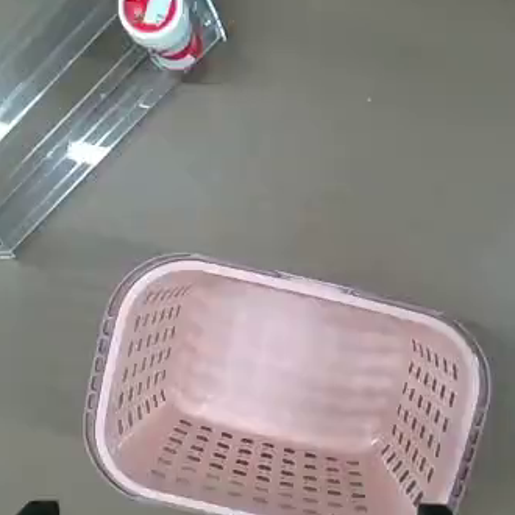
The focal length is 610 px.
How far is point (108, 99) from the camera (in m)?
0.608
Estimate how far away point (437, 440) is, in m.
0.502
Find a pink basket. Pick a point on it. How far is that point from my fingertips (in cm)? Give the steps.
Where the fingertips would meet: pixel (242, 512), depth ≈ 15.6 cm
Pink basket: pixel (305, 408), depth ≈ 63.7 cm
Forward = object depth − fingertip depth = 63.7 − 15.6 = 48.1 cm
Right of the fingertips ≈ 4.1 cm
Down from the fingertips ≈ 4.6 cm
Straight-line distance = √(forward² + right² + down²) = √(48.1² + 4.1² + 4.6²) = 48.5 cm
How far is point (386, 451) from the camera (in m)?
0.606
